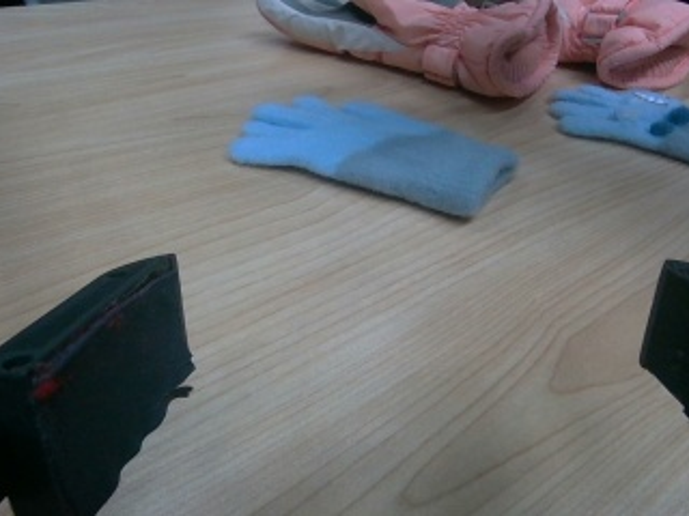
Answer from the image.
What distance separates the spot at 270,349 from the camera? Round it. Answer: Estimated at 15 centimetres.
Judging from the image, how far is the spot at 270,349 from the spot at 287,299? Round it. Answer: Estimated: 2 centimetres.
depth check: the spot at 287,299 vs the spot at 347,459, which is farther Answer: The spot at 287,299 is deeper.
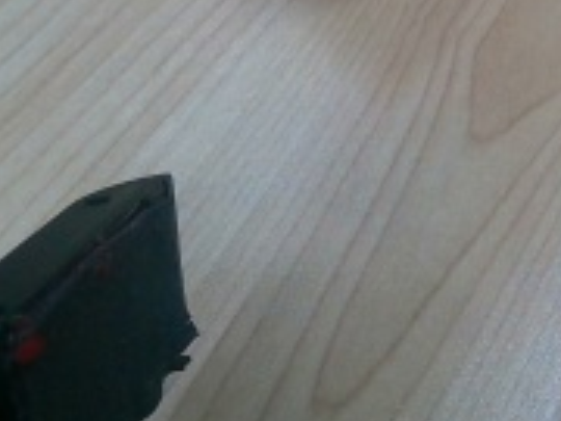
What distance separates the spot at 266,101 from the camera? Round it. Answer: Estimated at 14 centimetres.
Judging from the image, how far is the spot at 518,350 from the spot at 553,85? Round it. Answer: Estimated: 6 centimetres.
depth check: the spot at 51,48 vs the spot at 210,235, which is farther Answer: The spot at 51,48 is deeper.
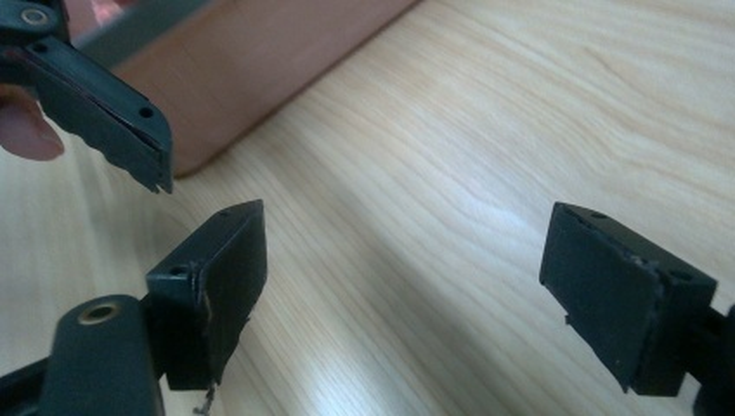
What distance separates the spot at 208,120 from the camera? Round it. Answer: Estimated at 21 centimetres.
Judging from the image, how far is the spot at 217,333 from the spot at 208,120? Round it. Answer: Estimated: 17 centimetres.
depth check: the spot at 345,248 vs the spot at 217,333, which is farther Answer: The spot at 345,248 is deeper.
